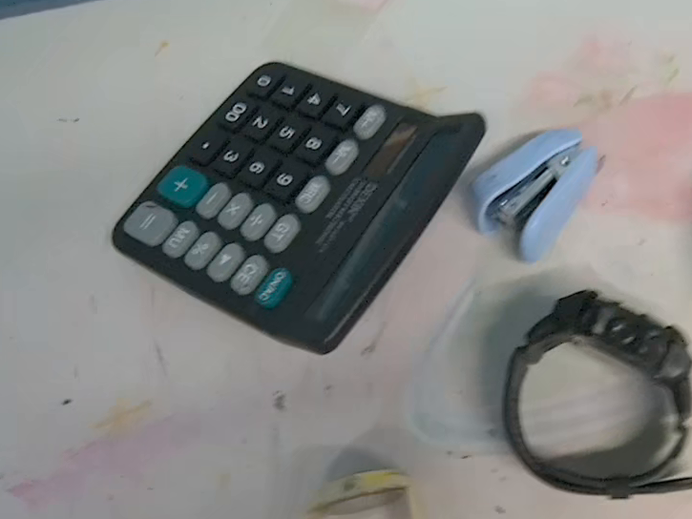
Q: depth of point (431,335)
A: 271 millimeters.
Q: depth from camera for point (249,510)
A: 258 millimeters.
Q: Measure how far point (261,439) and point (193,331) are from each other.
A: 57 millimeters.
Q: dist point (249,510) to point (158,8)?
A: 280 millimeters.
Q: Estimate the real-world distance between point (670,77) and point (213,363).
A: 249 millimeters.
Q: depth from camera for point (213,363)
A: 292 millimeters.
